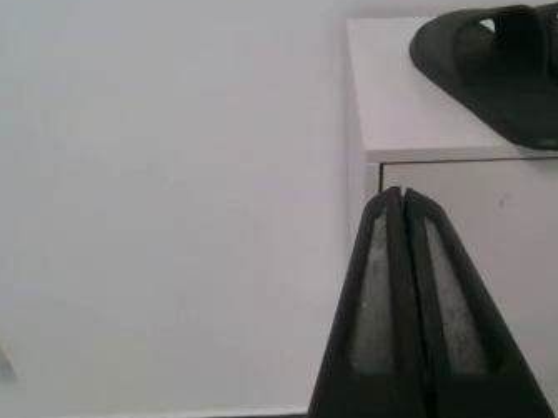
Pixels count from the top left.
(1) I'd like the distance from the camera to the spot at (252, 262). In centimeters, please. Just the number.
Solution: 61.9
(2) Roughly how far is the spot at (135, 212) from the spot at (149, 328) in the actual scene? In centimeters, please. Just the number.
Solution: 17.2
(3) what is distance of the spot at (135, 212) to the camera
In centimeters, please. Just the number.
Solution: 58.8
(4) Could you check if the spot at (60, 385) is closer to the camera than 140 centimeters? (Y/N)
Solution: Y
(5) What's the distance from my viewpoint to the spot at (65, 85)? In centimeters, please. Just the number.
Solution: 51.4
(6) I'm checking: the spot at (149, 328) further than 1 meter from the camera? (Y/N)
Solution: N
